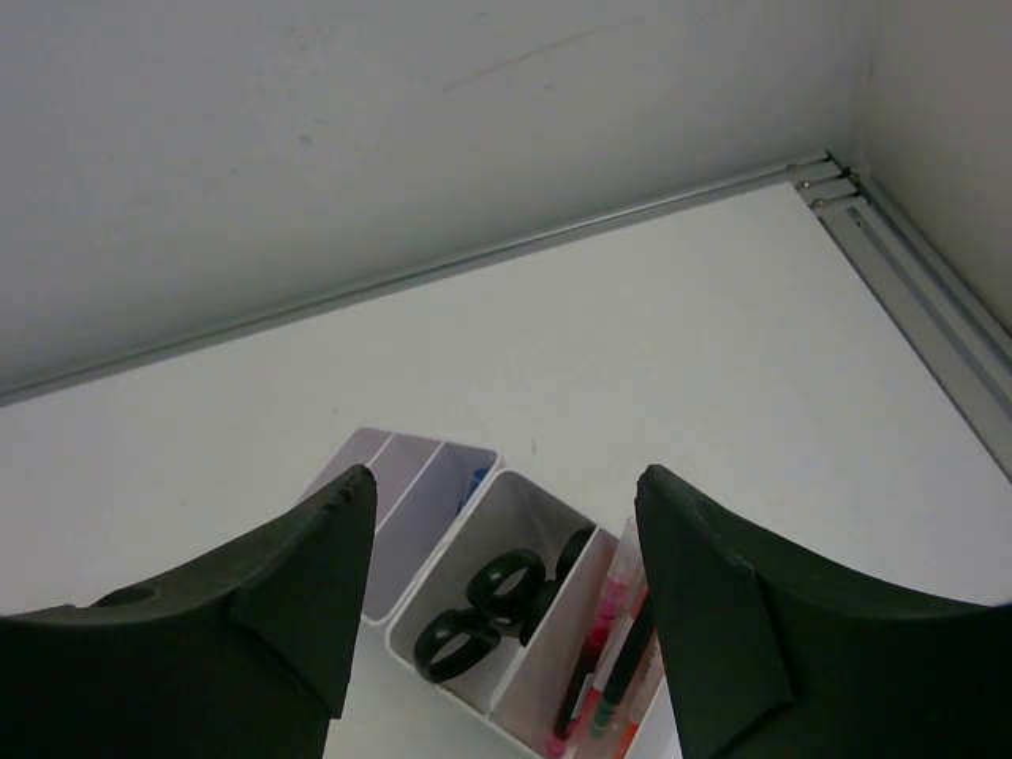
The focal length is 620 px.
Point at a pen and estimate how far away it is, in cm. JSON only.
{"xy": [626, 565], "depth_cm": 27.3}
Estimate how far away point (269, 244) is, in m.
0.631
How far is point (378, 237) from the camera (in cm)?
63.9
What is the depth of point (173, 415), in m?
0.574
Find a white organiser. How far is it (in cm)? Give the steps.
Location: (517, 691)
Opposite edges: (397, 660), (525, 478)
Apparent span = sqrt((525 - 397)^2 + (660 - 478)^2) = 223 px
Real span: about 9.5 cm
Distance = focal length * real span / apparent span = 620 * 9.5 / 223 = 26.4 cm
